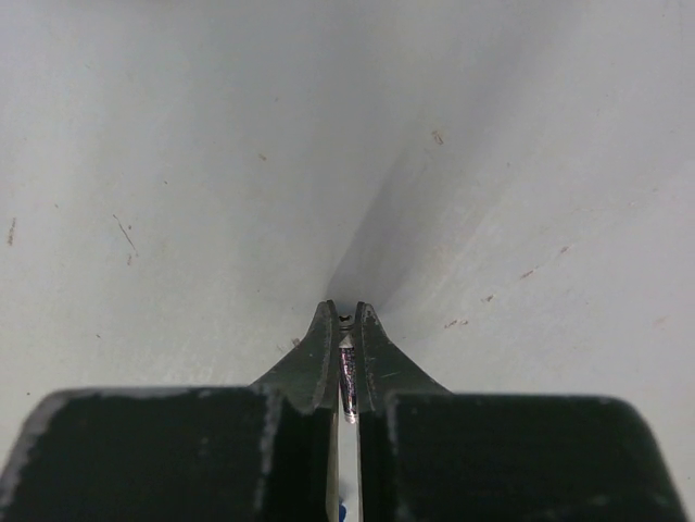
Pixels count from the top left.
Camera-to-spot at pixel (115, 317) range (cm)? Round it. Tell me briefly.

The camera is 15 cm from the spot at pixel (115, 317).

Camera-to-spot at pixel (61, 95) range (cm)? Round it. Tell me briefly.

The camera is 13 cm from the spot at pixel (61, 95).

Camera-to-spot at pixel (399, 96) range (cm)? Round it. Tell me briefly.

The camera is 13 cm from the spot at pixel (399, 96).

Camera-to-spot at pixel (611, 116) range (cm)? Round it. Tell me briefly.

The camera is 13 cm from the spot at pixel (611, 116).

Camera-to-spot at pixel (311, 280) range (cm)? Round it. Tell me briefly.

The camera is 15 cm from the spot at pixel (311, 280).

Camera-to-spot at pixel (621, 330) range (cm)? Round it. Tell me briefly.

The camera is 15 cm from the spot at pixel (621, 330).

